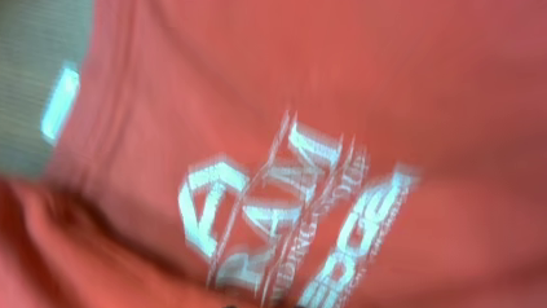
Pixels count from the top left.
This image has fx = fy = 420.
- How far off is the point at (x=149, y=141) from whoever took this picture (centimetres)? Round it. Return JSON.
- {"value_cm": 20}
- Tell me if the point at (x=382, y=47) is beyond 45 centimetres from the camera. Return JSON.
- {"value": false}
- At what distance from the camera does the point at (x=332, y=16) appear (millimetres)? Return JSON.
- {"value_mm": 186}
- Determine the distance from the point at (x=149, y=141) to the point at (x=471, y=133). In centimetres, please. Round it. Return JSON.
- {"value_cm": 14}
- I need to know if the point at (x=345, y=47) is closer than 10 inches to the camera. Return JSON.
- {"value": true}
